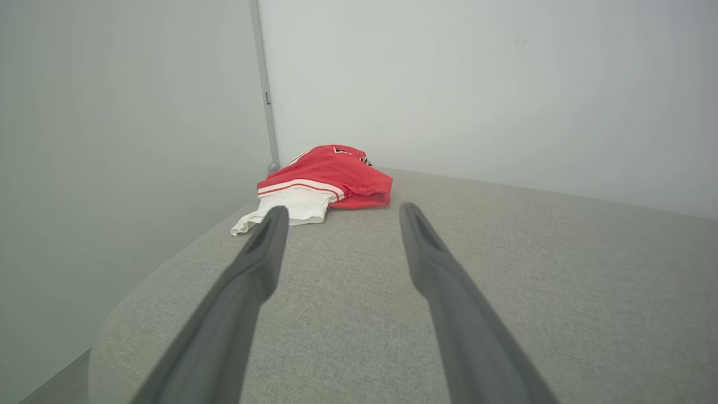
Input: Camera distance of the garment near <327, 181>? Give it in cm.
Output: Along the camera's viewing axis, the garment near <327, 181> is 42.7 centimetres out.
Input: Which one is closer up, the point at <372, 178> or the point at <207, 157>?
Output: Of the point at <372, 178> and the point at <207, 157>, the lower depth value goes to the point at <372, 178>.
Input: In terms of depth, which comes first from the camera: the point at <476, 91> or the point at <117, 325>?
Output: Between the point at <476, 91> and the point at <117, 325>, the one closer to the camera is the point at <117, 325>.
Input: Camera-to-point at <295, 203> range? Give it in cm.
Output: The estimated depth of the point at <295, 203> from the camera is 39.8 centimetres.
Input: What's the distance to the point at <585, 155> from the camera position? Give it in cm.
Output: From the viewpoint of this photo, the point at <585, 155> is 59.9 centimetres away.
Input: Let me know the depth of the point at <662, 169>. Give it in cm.
Output: The image puts the point at <662, 169> at a depth of 55.3 centimetres.
Input: How far is the garment near <327, 181> located from the point at <476, 91>? Give it in cm.
Output: The real-world distance between the garment near <327, 181> and the point at <476, 91> is approximately 43.9 centimetres.
